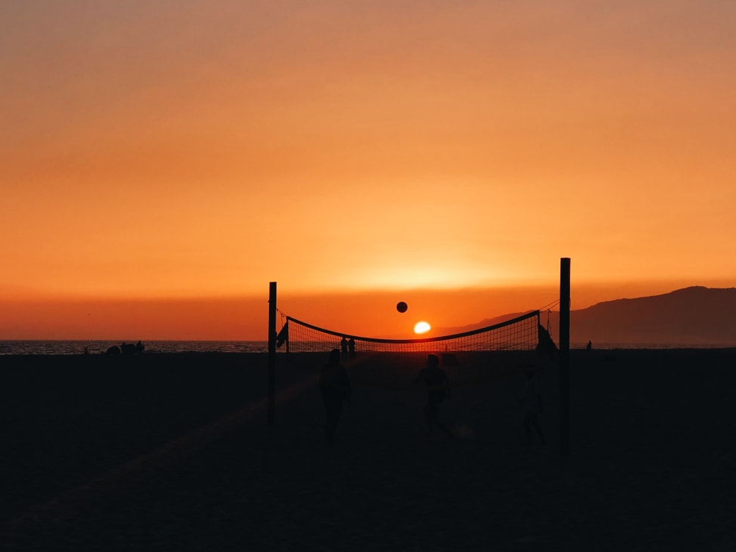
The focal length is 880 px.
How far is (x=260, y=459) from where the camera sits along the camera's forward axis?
50.7ft

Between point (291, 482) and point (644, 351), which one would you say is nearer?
point (291, 482)

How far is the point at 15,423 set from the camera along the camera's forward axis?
20.9 meters

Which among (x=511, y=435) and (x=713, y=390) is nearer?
(x=511, y=435)

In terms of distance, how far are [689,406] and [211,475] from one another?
1532 cm

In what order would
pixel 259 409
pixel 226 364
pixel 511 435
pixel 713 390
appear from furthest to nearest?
pixel 226 364, pixel 713 390, pixel 259 409, pixel 511 435

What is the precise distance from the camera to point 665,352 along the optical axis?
68724 millimetres

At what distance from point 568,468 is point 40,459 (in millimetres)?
8937

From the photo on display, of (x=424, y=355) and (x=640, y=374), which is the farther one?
(x=424, y=355)

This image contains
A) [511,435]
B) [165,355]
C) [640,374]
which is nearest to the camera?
[511,435]

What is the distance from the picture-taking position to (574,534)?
371 inches

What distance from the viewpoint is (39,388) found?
3278 centimetres

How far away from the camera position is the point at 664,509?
10721mm

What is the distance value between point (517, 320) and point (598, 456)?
285cm

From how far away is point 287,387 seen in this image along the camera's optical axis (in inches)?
1377

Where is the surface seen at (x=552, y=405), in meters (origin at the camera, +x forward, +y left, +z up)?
(25.59, -5.37, -3.78)

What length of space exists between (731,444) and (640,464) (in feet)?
10.2

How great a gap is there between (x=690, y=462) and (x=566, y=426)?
210cm

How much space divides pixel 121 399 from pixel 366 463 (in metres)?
15.2

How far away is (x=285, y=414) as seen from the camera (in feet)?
77.1

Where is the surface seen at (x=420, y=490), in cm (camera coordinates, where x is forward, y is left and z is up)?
(1241, -74, -302)

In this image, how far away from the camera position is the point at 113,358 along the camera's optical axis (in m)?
59.5

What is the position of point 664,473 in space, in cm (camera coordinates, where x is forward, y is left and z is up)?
(1344, -454, -302)
